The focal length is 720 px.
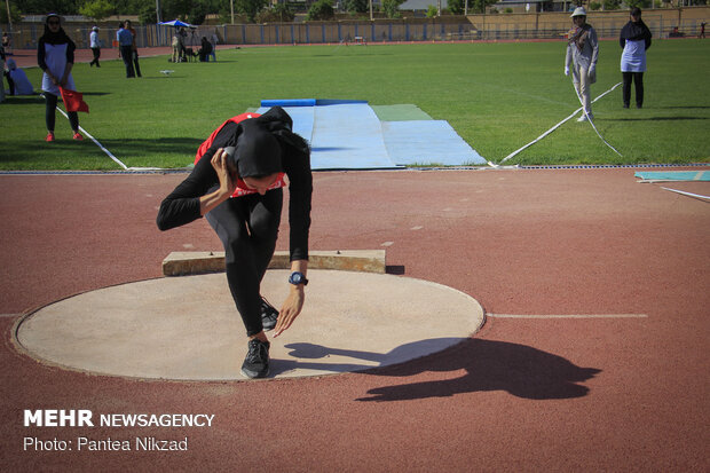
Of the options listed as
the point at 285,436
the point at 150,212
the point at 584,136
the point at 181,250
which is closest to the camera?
the point at 285,436

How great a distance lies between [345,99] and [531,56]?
91.4 ft

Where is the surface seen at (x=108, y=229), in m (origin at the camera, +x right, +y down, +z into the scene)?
(-2.72, -0.08, 7.88)

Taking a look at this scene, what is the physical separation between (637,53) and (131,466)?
16313mm

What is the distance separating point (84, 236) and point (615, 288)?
210 inches

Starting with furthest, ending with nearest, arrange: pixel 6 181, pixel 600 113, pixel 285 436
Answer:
pixel 600 113
pixel 6 181
pixel 285 436

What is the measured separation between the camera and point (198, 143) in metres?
13.6

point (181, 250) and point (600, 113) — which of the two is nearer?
point (181, 250)

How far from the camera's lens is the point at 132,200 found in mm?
9156

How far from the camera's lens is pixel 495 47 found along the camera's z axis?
6362 cm

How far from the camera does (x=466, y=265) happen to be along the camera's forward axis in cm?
650

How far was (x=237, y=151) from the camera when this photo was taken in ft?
11.8

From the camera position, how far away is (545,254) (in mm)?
6797

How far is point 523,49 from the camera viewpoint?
56531 millimetres

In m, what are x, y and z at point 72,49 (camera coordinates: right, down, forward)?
(-5.14, -3.40, 13.05)

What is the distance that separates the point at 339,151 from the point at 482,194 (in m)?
3.76

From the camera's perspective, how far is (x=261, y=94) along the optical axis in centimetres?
2289

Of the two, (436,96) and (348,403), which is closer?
(348,403)

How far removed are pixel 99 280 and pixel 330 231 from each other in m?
2.51

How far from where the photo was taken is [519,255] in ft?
22.2

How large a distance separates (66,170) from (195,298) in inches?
257

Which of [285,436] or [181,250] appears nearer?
[285,436]

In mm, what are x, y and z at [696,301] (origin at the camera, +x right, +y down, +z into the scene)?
(2625, 501, 5500)
